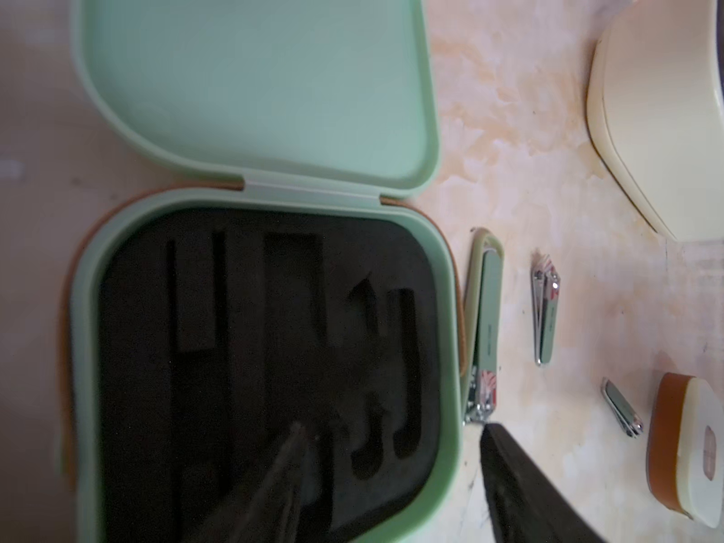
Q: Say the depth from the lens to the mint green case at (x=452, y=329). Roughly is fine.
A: 11 centimetres
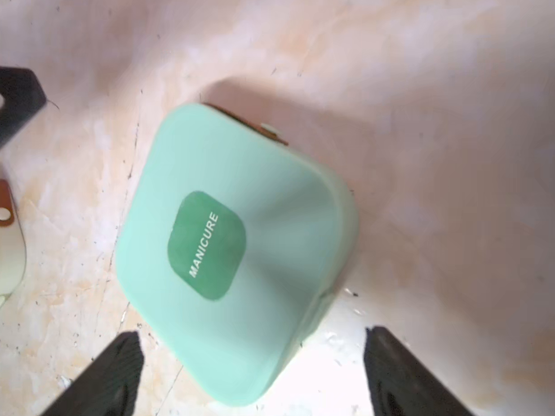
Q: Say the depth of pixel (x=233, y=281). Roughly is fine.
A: 13 centimetres
